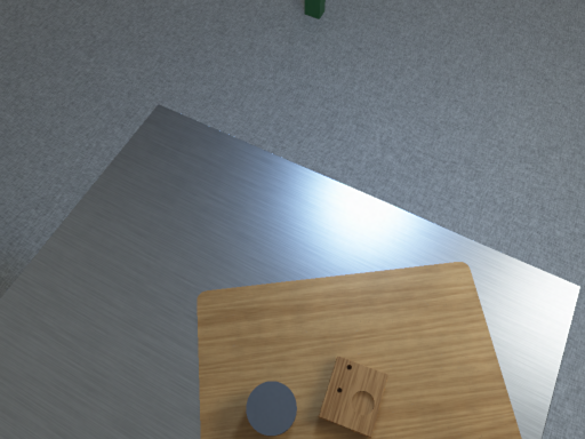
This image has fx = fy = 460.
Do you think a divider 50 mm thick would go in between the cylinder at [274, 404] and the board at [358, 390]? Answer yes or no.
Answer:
no
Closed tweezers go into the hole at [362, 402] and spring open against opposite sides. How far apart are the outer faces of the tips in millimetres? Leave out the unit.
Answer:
29
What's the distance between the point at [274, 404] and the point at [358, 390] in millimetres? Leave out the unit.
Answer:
110
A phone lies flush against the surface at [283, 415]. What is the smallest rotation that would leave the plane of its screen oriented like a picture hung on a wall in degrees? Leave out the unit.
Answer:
90
